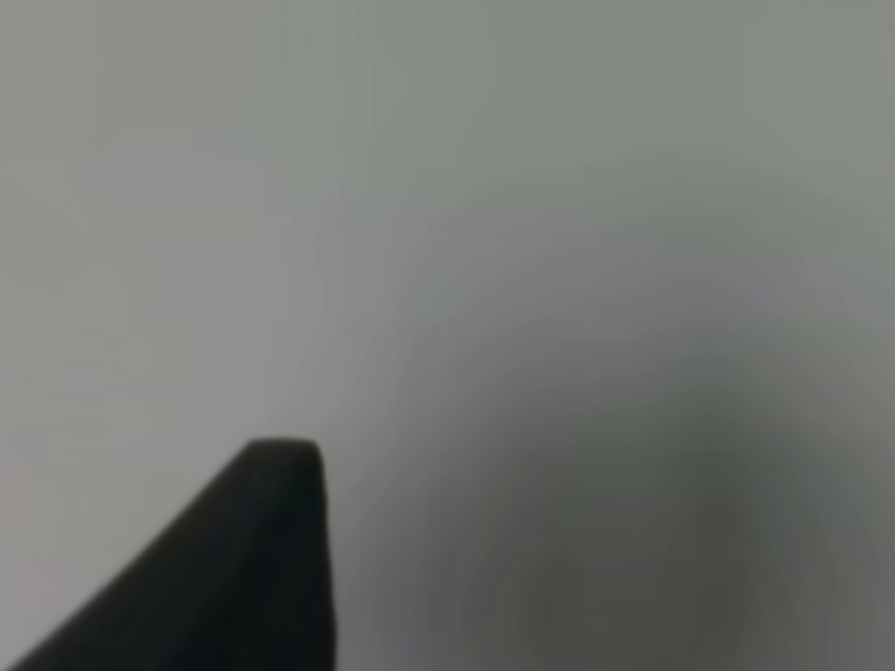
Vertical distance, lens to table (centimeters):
31.9
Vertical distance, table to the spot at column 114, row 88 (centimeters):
0.0
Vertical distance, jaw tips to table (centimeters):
19.8
